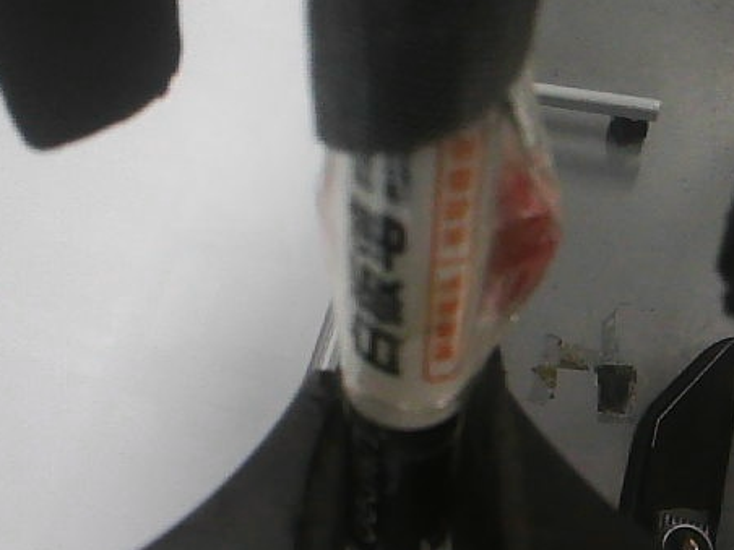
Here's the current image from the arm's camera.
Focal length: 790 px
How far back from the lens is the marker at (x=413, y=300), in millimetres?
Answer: 87 millimetres
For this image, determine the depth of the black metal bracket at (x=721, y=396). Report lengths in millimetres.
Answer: 913 millimetres
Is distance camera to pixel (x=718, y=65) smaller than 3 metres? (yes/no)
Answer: yes
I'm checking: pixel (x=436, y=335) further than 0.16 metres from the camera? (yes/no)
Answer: no
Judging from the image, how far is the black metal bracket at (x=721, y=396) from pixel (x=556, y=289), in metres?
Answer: 0.314 metres
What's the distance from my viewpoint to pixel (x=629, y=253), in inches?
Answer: 46.0 inches
